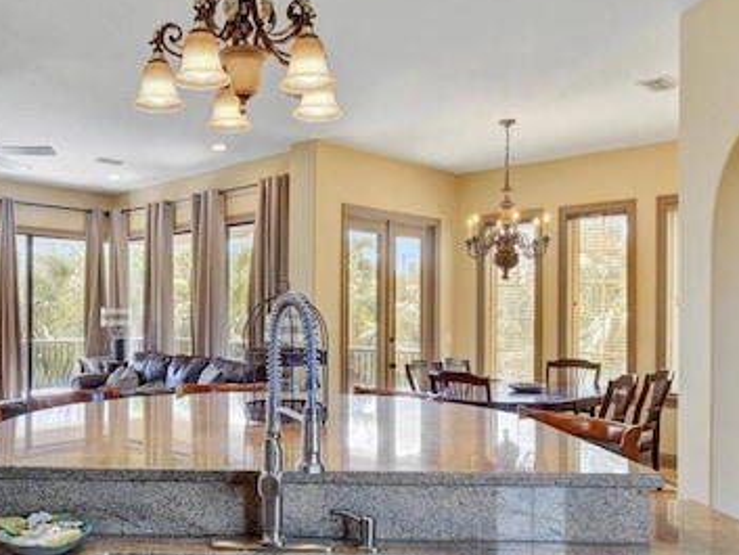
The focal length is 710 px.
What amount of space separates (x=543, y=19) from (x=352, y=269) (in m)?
3.59

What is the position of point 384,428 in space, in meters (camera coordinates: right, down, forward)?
(0.04, 0.44, 2.10)

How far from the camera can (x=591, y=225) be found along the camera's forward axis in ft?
23.7

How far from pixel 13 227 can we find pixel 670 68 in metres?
6.87

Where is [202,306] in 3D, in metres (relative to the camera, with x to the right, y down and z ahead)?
(-1.81, 0.31, 7.50)

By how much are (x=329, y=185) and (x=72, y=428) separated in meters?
4.77

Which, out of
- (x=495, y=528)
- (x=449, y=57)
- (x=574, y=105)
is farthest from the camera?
(x=574, y=105)

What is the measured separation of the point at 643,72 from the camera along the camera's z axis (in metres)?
4.70

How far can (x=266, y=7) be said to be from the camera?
2.19 metres

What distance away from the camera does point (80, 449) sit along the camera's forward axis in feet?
5.52

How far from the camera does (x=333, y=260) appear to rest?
661cm

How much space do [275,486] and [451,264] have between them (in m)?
6.82

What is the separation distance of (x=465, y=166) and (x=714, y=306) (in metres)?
4.47

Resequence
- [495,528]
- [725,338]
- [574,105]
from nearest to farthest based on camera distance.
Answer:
[495,528], [725,338], [574,105]

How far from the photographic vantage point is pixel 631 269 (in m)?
6.90

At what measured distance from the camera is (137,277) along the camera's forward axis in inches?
342

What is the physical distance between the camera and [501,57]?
14.2 ft

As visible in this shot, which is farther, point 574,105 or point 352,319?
point 352,319

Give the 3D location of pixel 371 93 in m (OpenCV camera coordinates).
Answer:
(0.00, -1.28, 4.97)

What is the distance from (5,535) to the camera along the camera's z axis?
4.38 ft

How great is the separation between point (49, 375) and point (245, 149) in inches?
159

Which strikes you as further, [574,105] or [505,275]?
[505,275]

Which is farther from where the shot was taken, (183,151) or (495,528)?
(183,151)
